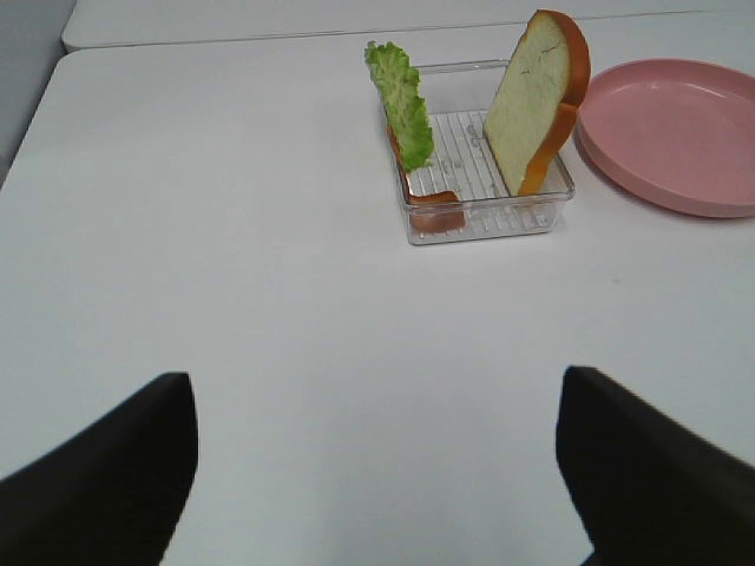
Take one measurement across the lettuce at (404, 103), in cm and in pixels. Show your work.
Real span ≈ 11.0 cm
Edges: (384, 45), (426, 164)
Span in the image = √((426 − 384)² + (164 − 45)²) = 126 px
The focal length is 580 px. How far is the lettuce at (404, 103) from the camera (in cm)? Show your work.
Distance = focal length × real span / span in the image = 580 × 11.0 / 126 = 50.6 cm
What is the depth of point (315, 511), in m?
0.340
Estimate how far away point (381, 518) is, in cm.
33.8
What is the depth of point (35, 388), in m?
0.390
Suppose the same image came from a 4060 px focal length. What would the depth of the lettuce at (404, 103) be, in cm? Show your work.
Distance = focal length × real span / span in the image = 4060 × 11.0 / 126 = 354.4 cm
